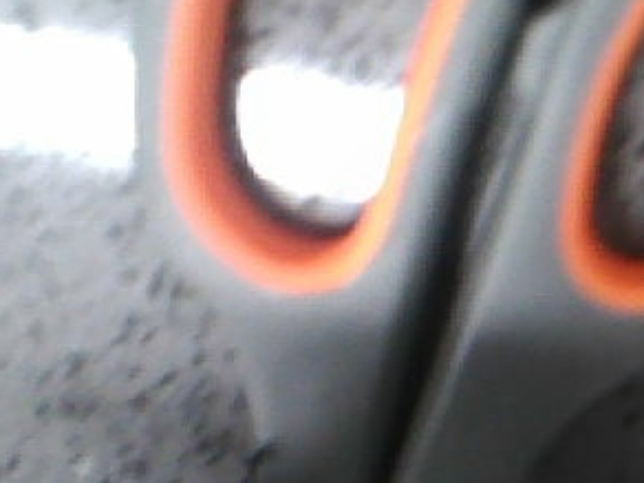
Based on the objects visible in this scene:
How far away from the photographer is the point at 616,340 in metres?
0.102

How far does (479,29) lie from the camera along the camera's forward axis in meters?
0.095

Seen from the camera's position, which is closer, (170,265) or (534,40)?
(534,40)

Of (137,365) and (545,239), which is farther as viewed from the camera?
(137,365)

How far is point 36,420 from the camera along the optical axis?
129 millimetres

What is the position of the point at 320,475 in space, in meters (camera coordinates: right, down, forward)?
(0.000, 0.025, 0.113)

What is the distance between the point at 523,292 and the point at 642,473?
0.030m

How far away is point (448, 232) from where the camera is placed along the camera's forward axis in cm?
10.3

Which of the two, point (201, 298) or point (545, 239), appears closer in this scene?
point (545, 239)

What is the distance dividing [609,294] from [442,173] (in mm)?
20

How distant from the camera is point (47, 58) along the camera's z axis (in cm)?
11.6

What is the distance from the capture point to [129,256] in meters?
0.121

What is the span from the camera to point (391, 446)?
0.370 feet

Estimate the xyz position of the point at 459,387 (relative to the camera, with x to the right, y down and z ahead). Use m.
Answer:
(0.014, 0.015, 0.107)

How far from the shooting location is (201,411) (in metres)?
0.124

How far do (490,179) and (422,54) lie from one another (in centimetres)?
1.4

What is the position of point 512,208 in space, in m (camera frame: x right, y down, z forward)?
(0.018, -0.003, 0.101)

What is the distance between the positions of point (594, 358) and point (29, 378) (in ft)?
0.211

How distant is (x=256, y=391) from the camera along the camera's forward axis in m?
0.113

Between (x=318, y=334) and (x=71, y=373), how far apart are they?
0.110ft

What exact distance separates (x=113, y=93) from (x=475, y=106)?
0.039 meters
